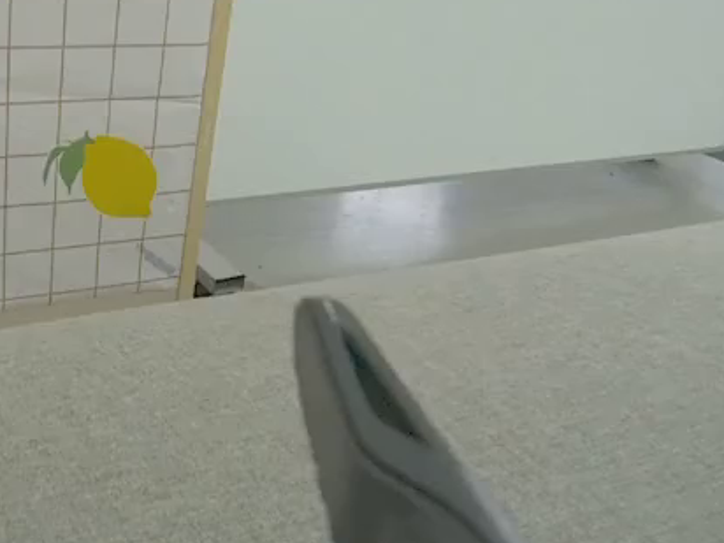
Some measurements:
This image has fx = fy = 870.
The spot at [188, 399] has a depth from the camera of 10.2 inches.
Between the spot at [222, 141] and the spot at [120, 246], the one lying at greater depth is the spot at [222, 141].
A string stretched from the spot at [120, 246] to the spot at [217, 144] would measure 10.9 inches.
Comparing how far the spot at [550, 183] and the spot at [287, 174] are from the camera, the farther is the spot at [550, 183].
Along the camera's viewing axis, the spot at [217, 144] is 42.0 inches out.
